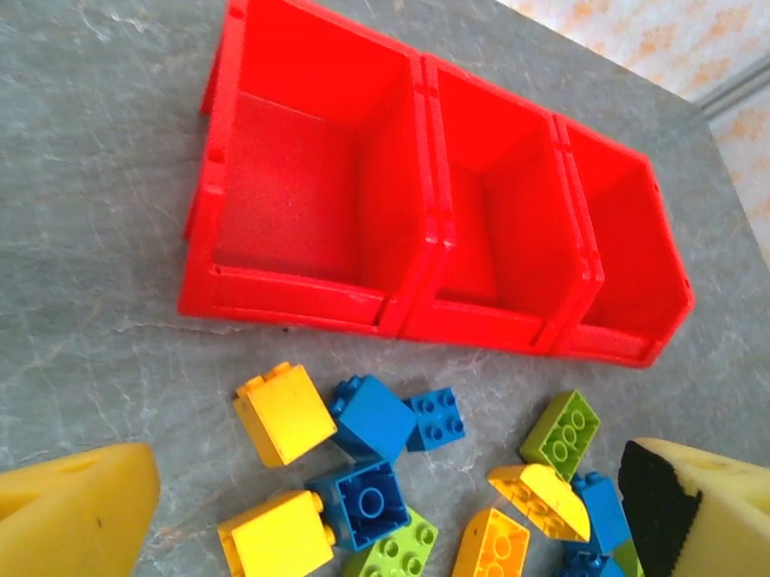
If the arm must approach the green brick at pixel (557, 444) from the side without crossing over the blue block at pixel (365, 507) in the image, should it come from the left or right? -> Right.
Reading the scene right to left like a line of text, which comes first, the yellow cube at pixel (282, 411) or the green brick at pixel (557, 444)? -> The green brick.
